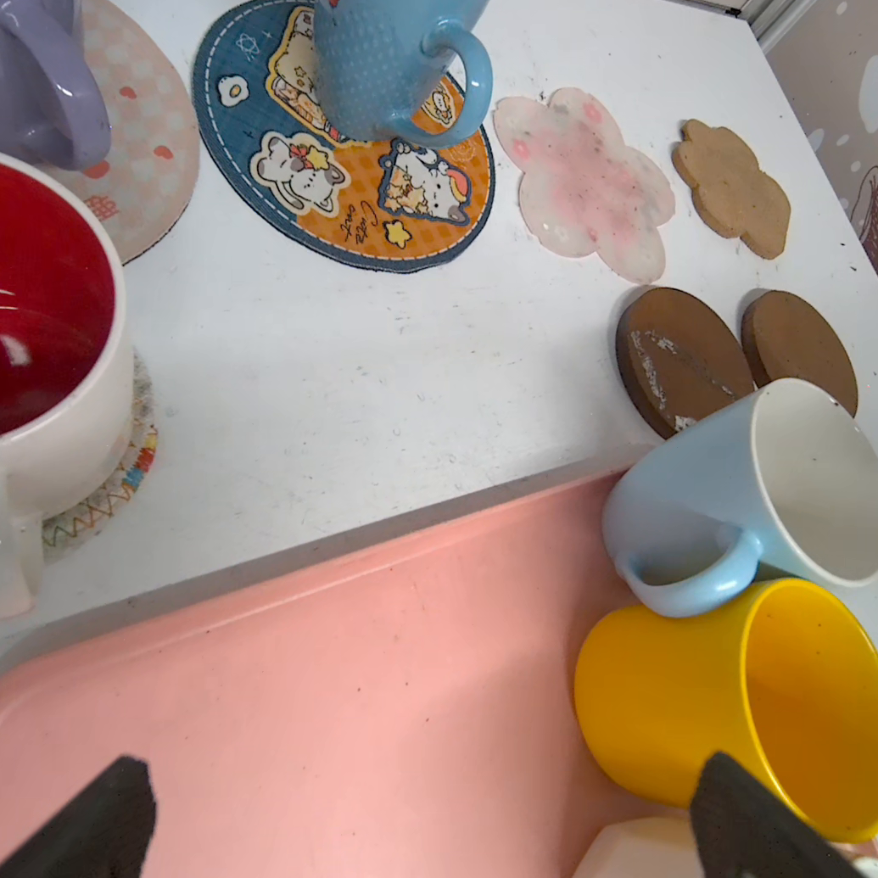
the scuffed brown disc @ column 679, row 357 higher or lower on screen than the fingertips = higher
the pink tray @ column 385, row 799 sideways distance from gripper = 1.3 cm left
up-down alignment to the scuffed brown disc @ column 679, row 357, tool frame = 2.7 cm down
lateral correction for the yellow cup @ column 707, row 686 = right
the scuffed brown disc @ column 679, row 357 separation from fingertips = 34.1 cm
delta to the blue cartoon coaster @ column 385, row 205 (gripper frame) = 1.9 cm left, 5.9 cm up, 28.5 cm forward
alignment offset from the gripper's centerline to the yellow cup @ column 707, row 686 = 10.7 cm right, 8.0 cm down
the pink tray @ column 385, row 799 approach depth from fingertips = 8.2 cm
